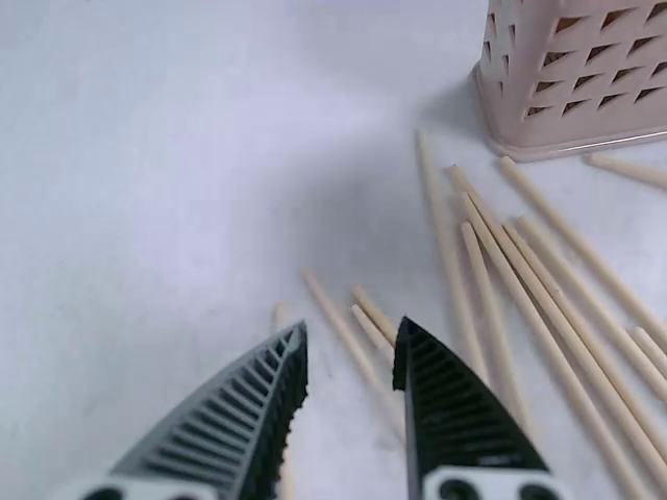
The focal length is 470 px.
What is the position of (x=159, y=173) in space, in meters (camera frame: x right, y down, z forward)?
(-0.083, -0.036, 0.240)

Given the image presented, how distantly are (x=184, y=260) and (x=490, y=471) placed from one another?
0.17m

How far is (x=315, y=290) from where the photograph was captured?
0.21 m

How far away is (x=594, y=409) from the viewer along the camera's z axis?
0.18 m

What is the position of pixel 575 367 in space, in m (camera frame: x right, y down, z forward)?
(0.098, 0.048, 0.185)

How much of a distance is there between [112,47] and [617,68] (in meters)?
0.26

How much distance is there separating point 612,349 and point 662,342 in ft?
0.06

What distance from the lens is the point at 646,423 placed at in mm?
174

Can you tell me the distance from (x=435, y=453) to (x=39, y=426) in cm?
18.7

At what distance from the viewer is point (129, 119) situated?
0.26m

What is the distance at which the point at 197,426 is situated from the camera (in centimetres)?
9.3

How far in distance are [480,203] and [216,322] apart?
0.419ft

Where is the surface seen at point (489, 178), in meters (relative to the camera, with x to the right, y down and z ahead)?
(0.075, -0.030, 0.215)

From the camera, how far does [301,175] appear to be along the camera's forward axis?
0.747ft

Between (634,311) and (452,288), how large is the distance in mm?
70

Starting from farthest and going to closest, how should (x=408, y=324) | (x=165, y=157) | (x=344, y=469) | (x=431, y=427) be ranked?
1. (x=165, y=157)
2. (x=344, y=469)
3. (x=408, y=324)
4. (x=431, y=427)

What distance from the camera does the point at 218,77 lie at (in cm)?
25.4

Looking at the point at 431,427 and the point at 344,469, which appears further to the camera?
the point at 344,469

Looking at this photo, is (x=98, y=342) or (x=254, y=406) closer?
(x=254, y=406)

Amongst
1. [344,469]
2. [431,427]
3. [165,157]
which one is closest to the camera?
[431,427]

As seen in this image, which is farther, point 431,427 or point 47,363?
point 47,363

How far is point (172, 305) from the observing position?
21.4 centimetres

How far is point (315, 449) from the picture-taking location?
0.19 metres
